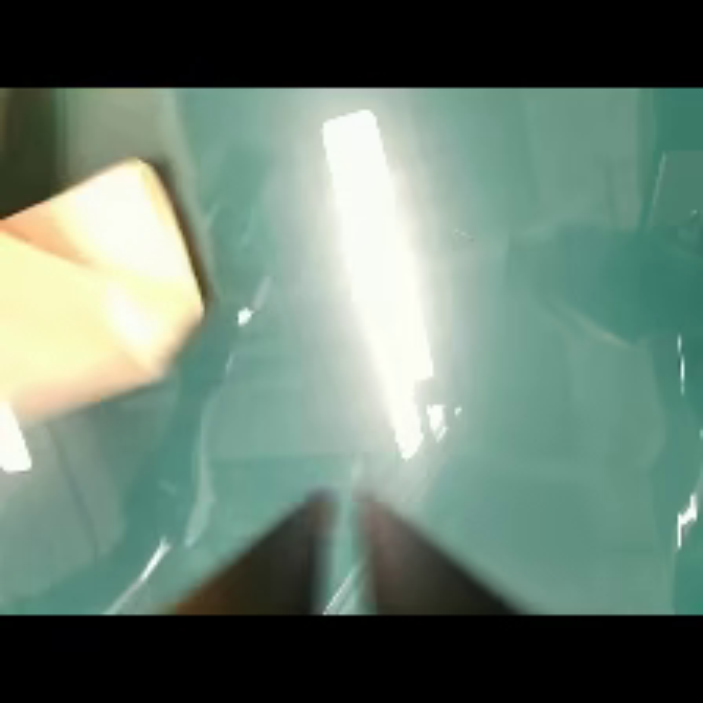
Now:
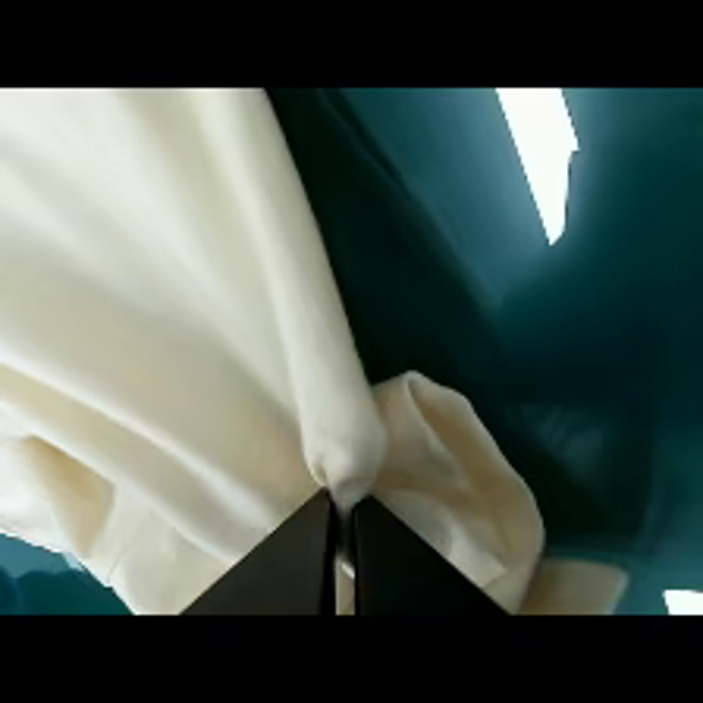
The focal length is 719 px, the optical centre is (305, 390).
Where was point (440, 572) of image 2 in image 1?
on the gripper
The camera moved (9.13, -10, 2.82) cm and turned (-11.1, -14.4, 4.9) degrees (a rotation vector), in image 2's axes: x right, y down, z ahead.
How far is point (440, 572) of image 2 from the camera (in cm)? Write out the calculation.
In image 1: it moves with the camera, so can't triangulate
Depth by eye: about 14.1 cm
